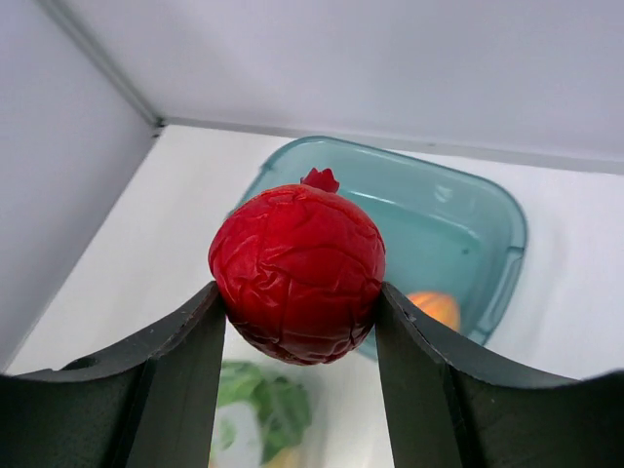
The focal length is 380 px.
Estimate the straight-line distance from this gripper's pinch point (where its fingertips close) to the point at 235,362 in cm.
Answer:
40.0

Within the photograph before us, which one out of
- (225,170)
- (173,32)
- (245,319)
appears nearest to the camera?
(245,319)

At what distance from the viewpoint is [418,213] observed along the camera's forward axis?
0.54 metres

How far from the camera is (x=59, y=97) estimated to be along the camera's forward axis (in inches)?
27.15

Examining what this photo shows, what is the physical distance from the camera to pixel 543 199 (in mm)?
504

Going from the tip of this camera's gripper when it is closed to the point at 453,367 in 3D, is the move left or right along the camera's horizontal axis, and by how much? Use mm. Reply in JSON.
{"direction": "right", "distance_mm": 30}

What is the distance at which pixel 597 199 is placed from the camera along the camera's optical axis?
0.48m

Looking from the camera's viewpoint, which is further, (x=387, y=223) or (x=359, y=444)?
(x=387, y=223)

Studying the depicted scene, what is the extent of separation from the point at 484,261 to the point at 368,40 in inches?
12.52

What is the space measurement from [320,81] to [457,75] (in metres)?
0.20

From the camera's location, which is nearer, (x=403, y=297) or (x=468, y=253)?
(x=403, y=297)

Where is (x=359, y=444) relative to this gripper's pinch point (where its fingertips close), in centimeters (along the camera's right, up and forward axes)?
(5.8, -21.5, 28.2)

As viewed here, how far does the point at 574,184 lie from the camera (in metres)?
0.50

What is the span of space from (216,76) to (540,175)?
536 millimetres

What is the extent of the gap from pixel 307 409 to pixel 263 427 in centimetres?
8.4

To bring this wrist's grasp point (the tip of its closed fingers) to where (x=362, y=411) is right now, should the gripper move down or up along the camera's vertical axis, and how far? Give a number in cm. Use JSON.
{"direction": "down", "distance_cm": 18.5}

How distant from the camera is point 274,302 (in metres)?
0.11

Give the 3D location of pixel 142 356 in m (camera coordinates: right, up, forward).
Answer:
(-0.034, -0.024, 0.077)

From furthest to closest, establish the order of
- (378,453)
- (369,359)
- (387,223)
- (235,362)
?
(387,223)
(235,362)
(369,359)
(378,453)

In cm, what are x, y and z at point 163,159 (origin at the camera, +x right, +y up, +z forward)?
(-30.0, 15.7, 76.8)

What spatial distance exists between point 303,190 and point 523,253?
352 millimetres

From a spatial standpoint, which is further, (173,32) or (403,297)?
(173,32)

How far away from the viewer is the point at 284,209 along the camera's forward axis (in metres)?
0.12

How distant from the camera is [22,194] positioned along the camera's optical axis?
2.199 ft

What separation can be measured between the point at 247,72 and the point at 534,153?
0.46 meters

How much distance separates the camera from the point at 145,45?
2.156ft

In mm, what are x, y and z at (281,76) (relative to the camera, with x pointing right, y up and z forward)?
(-48, 253, 599)
